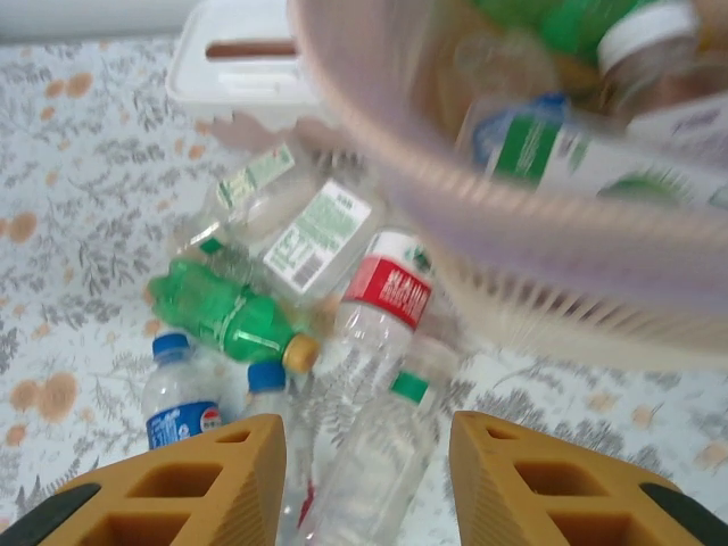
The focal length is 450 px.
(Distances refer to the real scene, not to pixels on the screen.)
From the point at x=527, y=435 to the point at x=437, y=23 it is 21 cm.
A string stretched from the point at x=130, y=152 to the point at x=213, y=342 would measure 30 cm.
In this image, the depth of the point at x=130, y=152 is roughly 53 cm.
The range from the camera to the point at x=63, y=18 is 65 cm.
